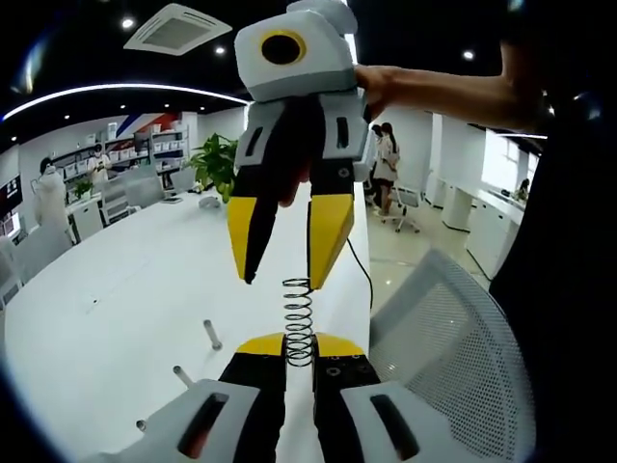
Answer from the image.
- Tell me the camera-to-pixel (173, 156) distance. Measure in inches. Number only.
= 193.6
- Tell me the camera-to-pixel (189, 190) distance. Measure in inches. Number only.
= 49.1
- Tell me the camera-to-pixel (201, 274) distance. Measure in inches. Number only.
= 17.0
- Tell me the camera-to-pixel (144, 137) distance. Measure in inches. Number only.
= 104.8
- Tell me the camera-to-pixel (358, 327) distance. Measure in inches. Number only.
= 12.4
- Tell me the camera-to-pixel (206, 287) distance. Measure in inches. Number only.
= 15.3
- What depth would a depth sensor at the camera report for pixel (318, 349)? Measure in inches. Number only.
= 3.4
